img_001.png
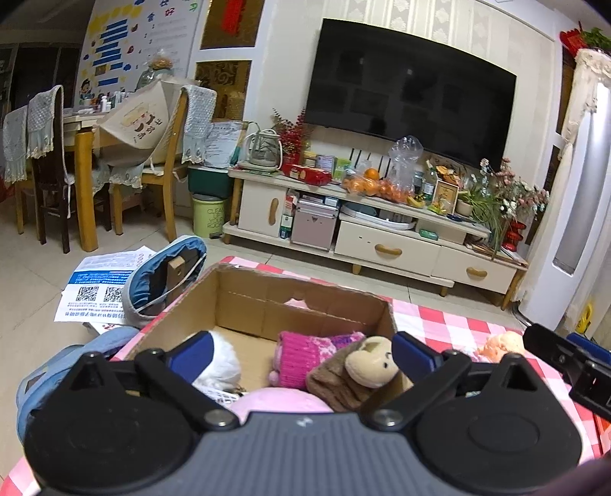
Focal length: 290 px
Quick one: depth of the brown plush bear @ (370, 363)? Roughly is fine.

around 18 cm

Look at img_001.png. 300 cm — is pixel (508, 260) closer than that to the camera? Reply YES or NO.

YES

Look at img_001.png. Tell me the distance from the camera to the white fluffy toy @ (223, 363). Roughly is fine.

around 23 cm

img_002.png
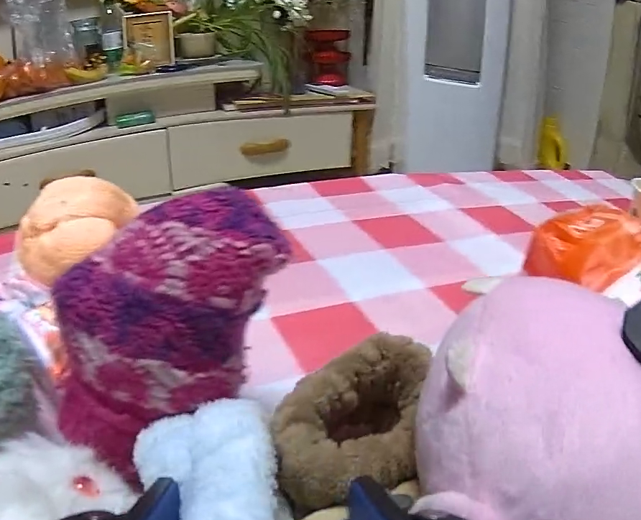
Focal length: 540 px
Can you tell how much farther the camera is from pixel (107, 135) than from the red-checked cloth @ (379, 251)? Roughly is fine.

around 79 cm

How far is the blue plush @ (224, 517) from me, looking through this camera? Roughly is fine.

around 11 cm

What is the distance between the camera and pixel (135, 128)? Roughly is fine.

around 116 cm

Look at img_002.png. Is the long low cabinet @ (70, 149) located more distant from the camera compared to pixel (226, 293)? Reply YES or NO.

YES

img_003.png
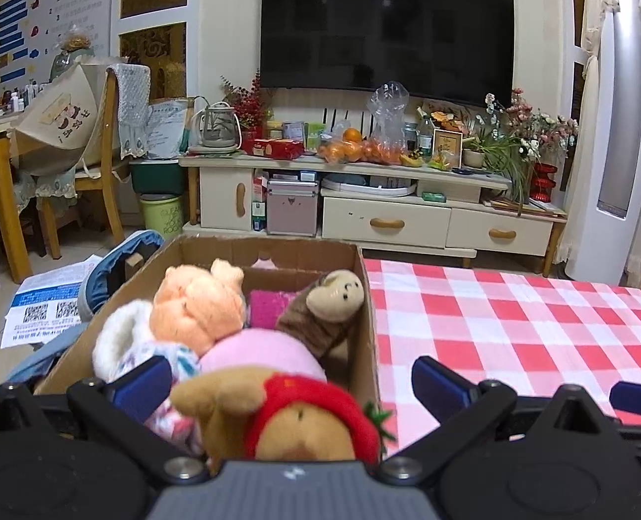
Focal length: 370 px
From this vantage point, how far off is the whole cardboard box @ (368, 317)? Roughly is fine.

around 25 cm

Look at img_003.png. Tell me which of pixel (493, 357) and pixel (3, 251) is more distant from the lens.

pixel (3, 251)

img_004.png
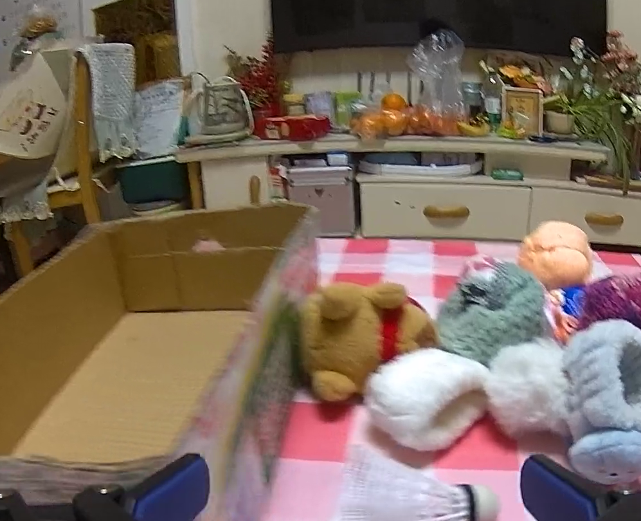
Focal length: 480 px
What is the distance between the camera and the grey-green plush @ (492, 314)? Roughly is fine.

around 29 cm

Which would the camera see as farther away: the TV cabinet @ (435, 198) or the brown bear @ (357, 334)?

the TV cabinet

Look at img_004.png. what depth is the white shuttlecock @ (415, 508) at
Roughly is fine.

around 20 cm

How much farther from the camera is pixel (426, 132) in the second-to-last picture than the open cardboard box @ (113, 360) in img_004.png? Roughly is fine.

106 cm

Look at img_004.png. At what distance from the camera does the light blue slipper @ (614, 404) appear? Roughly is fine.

around 20 cm

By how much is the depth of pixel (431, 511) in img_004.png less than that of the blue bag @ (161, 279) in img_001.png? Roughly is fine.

26 cm

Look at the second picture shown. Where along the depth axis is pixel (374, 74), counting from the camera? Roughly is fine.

around 141 cm

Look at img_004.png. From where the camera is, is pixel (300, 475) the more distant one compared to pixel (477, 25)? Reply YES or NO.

NO

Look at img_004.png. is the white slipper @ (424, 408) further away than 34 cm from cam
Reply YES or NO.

NO

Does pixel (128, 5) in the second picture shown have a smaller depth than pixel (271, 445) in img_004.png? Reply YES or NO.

NO

